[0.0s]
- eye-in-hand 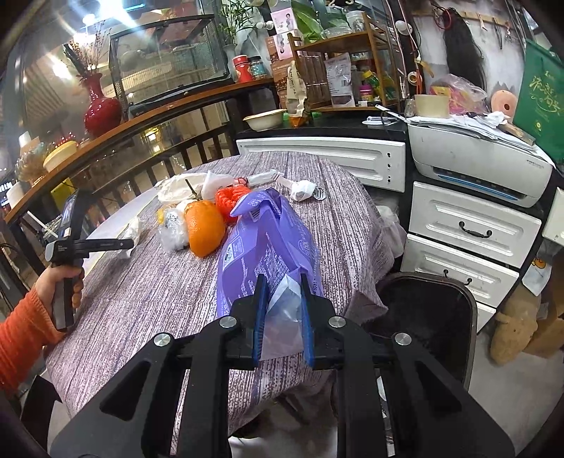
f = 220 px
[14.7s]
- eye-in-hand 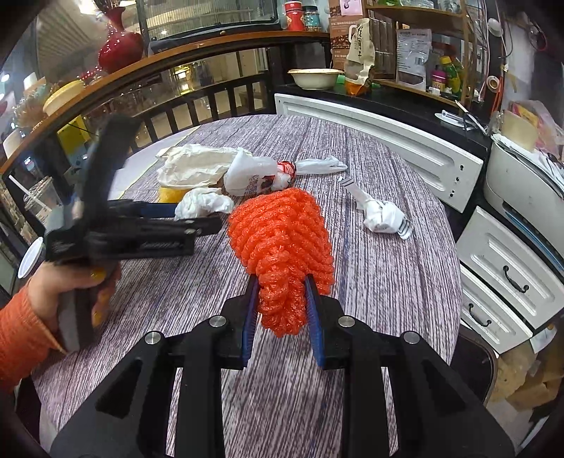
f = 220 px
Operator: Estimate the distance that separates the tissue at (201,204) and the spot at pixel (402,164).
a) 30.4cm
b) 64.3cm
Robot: a
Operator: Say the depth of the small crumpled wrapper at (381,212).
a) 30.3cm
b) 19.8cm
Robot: b
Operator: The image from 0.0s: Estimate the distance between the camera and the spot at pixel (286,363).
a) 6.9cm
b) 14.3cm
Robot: b
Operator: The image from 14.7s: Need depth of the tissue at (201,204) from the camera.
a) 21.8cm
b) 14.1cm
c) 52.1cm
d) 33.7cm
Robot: a
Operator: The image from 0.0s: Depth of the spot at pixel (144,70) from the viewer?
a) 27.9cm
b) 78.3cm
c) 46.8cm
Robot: b
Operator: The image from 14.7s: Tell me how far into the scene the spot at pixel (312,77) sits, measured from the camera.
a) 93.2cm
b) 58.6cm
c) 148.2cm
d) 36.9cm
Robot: b
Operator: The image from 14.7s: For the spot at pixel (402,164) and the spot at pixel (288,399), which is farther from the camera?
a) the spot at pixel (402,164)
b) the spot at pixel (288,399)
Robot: a
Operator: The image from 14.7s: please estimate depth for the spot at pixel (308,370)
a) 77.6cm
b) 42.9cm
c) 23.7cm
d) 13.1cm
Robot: d
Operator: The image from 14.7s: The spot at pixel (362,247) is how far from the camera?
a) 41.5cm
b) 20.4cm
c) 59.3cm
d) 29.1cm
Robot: b
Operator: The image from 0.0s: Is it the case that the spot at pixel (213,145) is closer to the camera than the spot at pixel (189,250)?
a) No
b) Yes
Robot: a
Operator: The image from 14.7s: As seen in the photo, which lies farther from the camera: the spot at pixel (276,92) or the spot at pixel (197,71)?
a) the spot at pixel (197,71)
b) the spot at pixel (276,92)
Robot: a
